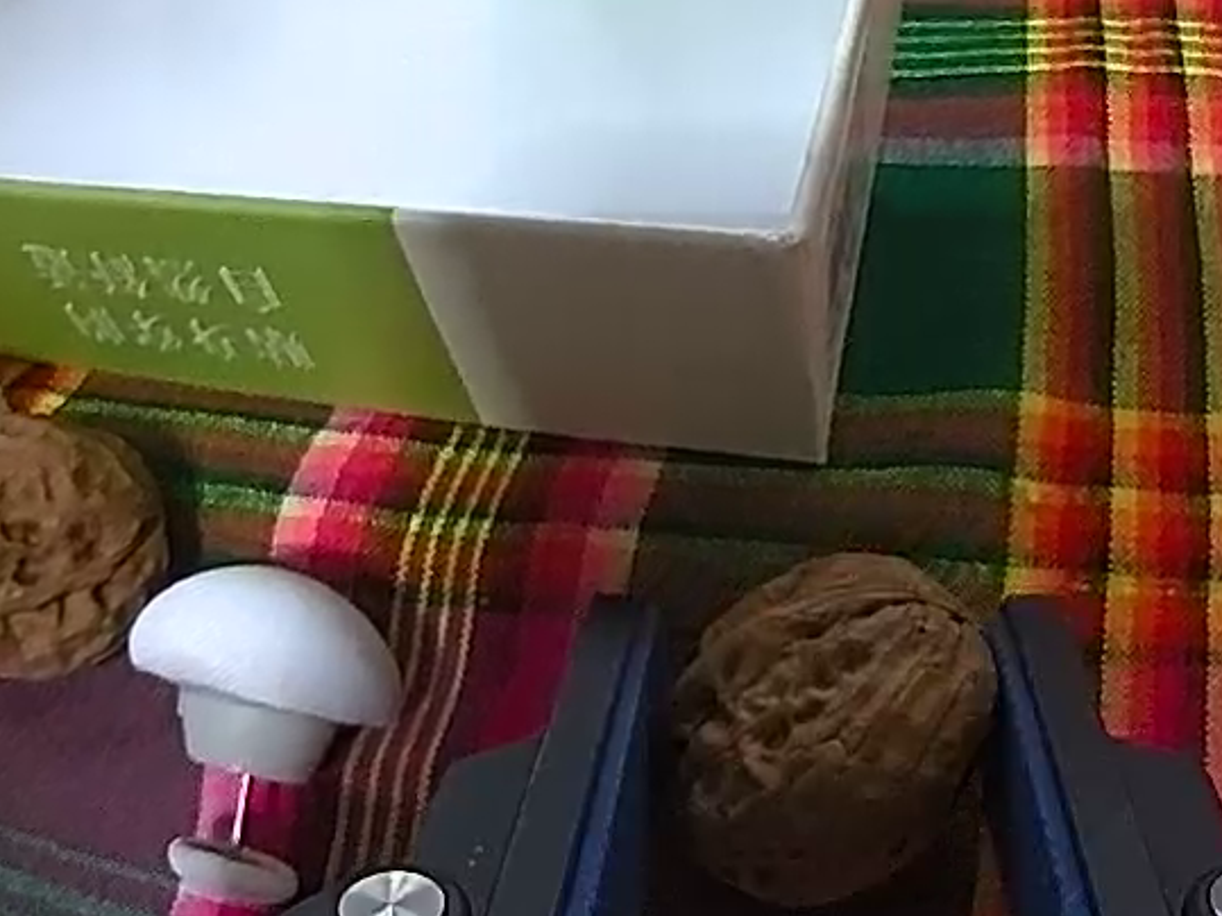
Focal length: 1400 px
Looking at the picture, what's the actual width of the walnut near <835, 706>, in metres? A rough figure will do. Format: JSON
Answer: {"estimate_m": 0.02}
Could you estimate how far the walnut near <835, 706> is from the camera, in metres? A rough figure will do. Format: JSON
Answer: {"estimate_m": 0.10}
